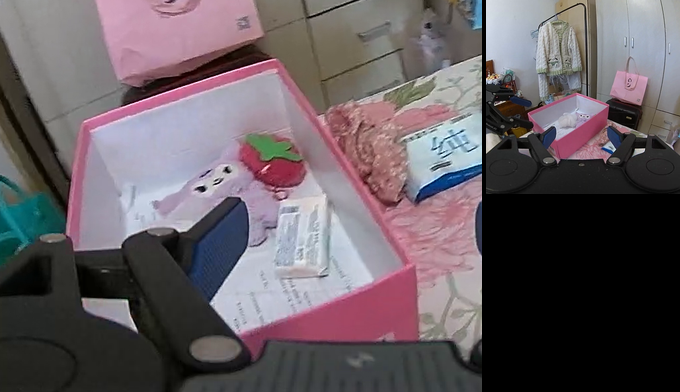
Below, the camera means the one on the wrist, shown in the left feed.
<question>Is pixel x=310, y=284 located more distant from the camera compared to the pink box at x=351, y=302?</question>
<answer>yes</answer>
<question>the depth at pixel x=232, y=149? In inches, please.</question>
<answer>around 19.2 inches</answer>
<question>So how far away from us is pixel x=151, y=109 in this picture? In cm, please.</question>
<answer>around 46.7 centimetres</answer>
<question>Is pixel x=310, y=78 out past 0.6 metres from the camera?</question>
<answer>yes</answer>
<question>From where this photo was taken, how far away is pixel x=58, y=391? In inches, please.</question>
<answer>around 2.2 inches</answer>
